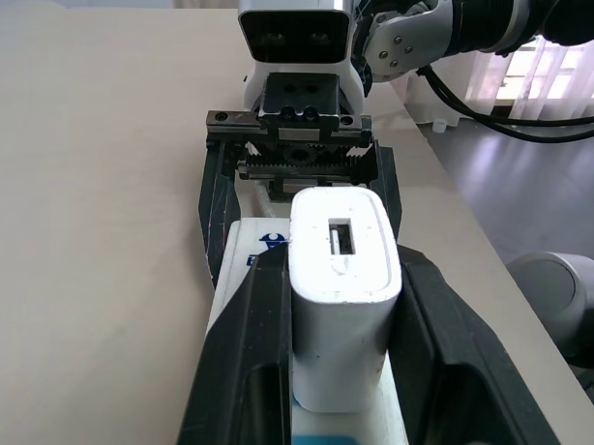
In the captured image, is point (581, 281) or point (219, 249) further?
point (581, 281)

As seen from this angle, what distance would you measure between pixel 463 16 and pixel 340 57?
14.0cm

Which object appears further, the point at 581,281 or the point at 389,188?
the point at 581,281

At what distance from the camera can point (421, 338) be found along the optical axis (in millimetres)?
64

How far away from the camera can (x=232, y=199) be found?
0.17 meters

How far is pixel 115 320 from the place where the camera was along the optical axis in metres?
0.15

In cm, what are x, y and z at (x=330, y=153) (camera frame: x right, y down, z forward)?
(1.6, -3.2, 17.8)

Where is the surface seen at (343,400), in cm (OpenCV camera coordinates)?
(1.1, 4.2, 8.9)

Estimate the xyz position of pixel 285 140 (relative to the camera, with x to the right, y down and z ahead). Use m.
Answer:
(-0.005, -0.036, 0.170)

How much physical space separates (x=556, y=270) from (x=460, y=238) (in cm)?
19.4

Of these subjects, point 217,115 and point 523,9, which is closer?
point 217,115

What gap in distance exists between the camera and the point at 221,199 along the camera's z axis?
0.528ft

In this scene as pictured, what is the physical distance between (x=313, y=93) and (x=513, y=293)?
0.418ft

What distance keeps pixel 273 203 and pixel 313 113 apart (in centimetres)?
5.5

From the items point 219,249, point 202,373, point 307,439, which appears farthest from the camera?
point 219,249

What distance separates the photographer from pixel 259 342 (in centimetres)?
6.1

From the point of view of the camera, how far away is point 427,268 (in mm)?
78

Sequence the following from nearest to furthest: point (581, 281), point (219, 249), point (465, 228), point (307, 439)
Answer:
point (307, 439) < point (219, 249) < point (465, 228) < point (581, 281)

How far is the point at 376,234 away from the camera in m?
0.08

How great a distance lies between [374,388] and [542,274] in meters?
0.32

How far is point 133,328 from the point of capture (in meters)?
0.15

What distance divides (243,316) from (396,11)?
22.2cm

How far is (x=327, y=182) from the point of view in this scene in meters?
0.19
